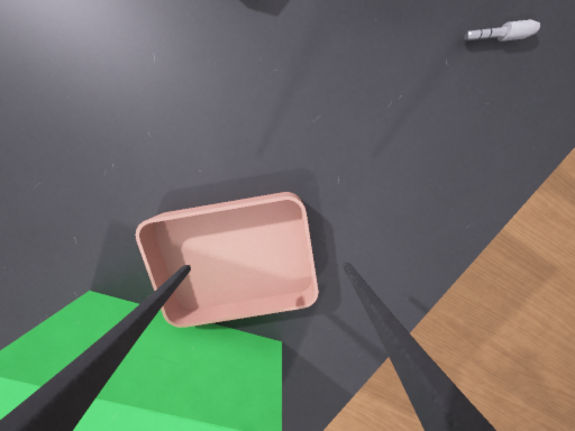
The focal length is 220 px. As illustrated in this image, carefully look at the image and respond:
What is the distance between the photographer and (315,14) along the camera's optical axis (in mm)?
174

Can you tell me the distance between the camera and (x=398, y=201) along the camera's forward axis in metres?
0.212

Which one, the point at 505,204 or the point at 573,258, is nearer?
the point at 505,204

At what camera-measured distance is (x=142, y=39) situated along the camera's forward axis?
0.176 meters

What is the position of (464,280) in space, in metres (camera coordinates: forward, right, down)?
(1.007, 0.801, 0.292)

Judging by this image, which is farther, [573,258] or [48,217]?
[573,258]

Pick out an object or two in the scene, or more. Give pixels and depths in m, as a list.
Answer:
- box (154, 373): 0.174 m
- tray (231, 258): 0.219 m
- plug (505, 31): 0.172 m

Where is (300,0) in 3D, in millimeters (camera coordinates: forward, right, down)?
(172, 10, -166)

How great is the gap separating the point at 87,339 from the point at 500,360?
1.679m

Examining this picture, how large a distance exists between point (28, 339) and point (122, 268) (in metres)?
0.074

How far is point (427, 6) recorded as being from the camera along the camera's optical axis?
6.86 inches

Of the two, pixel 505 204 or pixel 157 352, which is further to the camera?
pixel 505 204

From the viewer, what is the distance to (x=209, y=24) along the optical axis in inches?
6.85

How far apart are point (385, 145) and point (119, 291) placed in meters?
0.297

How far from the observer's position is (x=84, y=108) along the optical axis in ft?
0.612

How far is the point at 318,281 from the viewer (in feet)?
0.755

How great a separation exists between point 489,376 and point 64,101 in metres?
1.811

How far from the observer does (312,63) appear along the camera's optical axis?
18.2 cm
